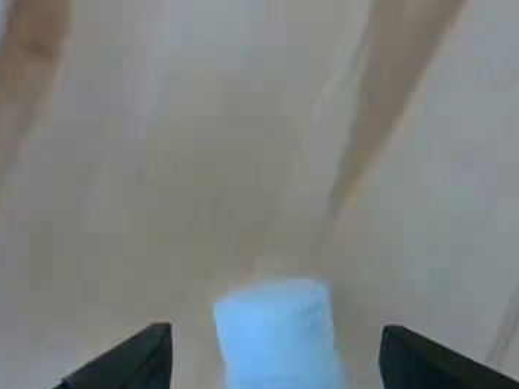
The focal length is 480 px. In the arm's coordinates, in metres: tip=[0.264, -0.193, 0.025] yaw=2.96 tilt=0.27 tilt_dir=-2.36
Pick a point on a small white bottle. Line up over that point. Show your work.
Small white bottle: at (287, 386)
Spot straight below the gripper: (266, 322)
Error right in the picture ≈ 0.006 m
Error up in the picture ≈ -0.018 m
Picture right, in the arm's axes = (cos(yaw), sin(yaw)) = (cos(2.96), sin(2.96)) = (-0.984, 0.181)
Picture up, in the arm's axes = (-sin(yaw), cos(yaw)) = (-0.181, -0.984)
Move = error right × picture right + error up × picture up = 0.006 × (-0.984, 0.181) + (-0.018) × (-0.181, -0.984) = (-0.003, 0.019) m
Target = tip + move = (0.264, -0.193) + (-0.003, 0.019) = (0.261, -0.174) m
Length of the move = √((-0.003)² + 0.019²) = 0.019 m
Lined up before the move (within 0.02 m)? 0.019 < 0.02, so yes
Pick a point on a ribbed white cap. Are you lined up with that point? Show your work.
Ribbed white cap: at (274, 320)
Spot straight below the gripper: (266, 322)
Error right in the picture ≈ 0.003 m
Error up in the picture ≈ 0.001 m
Picture right, in the arm's axes = (cos(yaw), sin(yaw)) = (cos(2.96), sin(2.96)) = (-0.984, 0.181)
Picture up, in the arm's axes = (-sin(yaw), cos(yaw)) = (-0.181, -0.984)
Move = error right × picture right + error up × picture up = 0.003 × (-0.984, 0.181) + 0.001 × (-0.181, -0.984) = (-0.003, 0.000) m
Target = tip + move = (0.264, -0.193) + (-0.003, 0.000) = (0.261, -0.193) m
Length of the move = √((-0.003)² + 0.000²) = 0.003 m
Lined up (within 0.02 m)? 0.003 < 0.02, so yes
